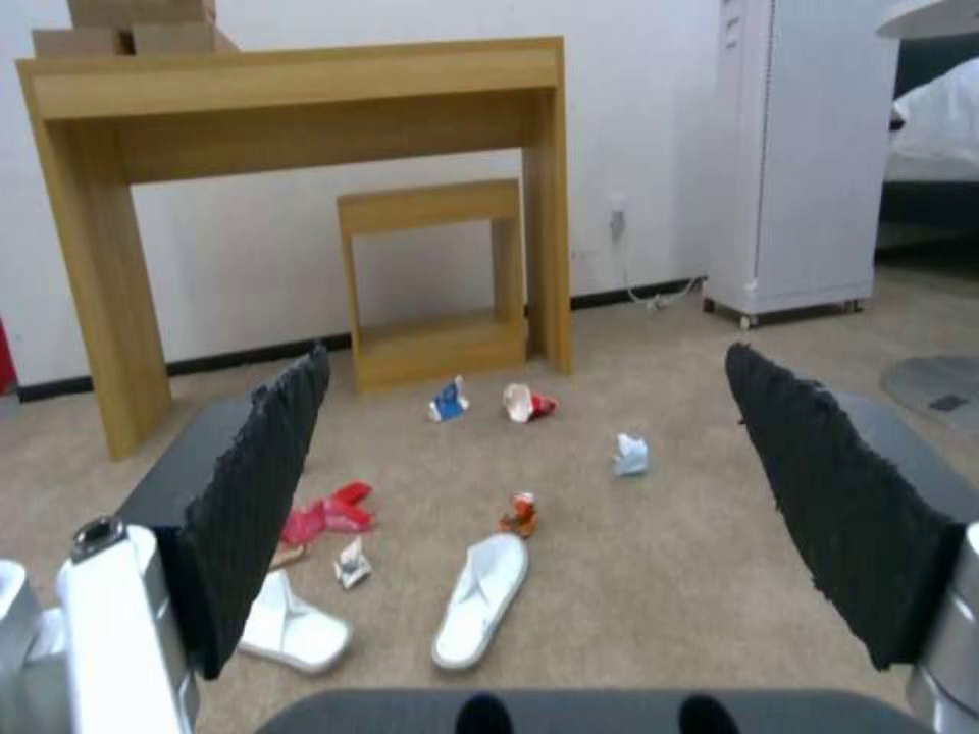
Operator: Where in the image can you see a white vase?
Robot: Not in the image.
